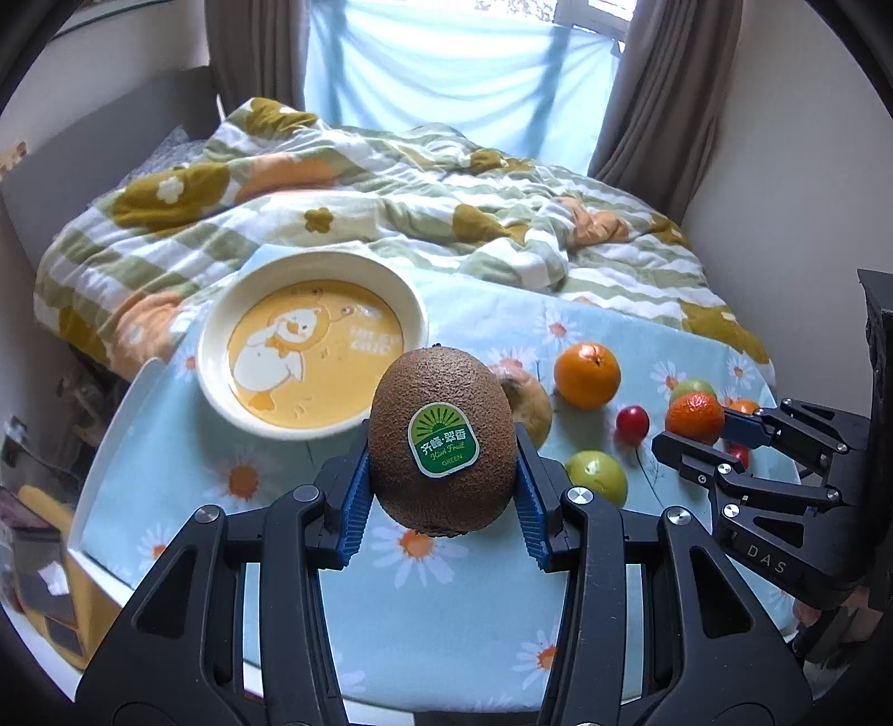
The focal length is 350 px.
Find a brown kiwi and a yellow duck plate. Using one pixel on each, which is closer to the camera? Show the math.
Brown kiwi: at (441, 436), depth ≈ 9.0 cm
Yellow duck plate: at (218, 358), depth ≈ 24.8 cm
Comparison: 9.0 < 24.8
Closer: brown kiwi
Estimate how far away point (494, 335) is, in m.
0.32
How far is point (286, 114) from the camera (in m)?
0.78
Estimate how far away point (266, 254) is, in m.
0.36
